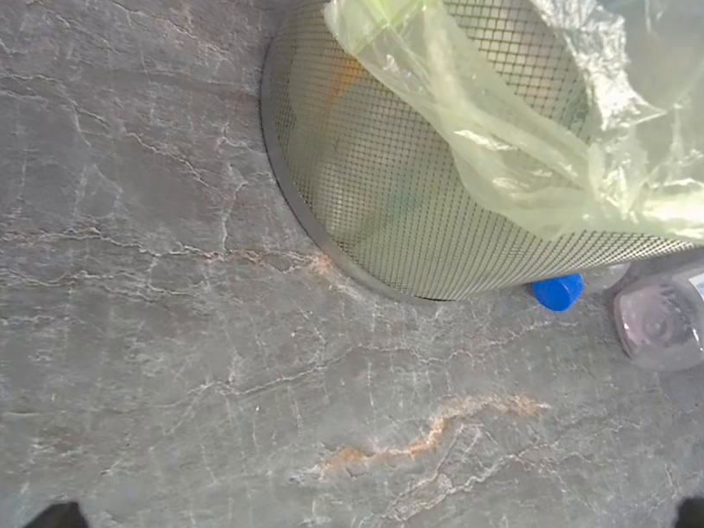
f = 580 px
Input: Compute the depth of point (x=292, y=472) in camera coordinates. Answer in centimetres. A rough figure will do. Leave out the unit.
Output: 30
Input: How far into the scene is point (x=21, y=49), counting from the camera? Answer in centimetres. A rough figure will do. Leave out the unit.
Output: 28
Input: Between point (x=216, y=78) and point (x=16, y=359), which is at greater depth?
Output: point (x=216, y=78)
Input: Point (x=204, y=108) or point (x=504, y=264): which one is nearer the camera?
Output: point (x=504, y=264)
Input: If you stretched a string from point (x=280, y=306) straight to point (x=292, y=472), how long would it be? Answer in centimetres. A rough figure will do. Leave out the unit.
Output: 8
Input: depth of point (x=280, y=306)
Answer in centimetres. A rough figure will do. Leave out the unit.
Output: 32
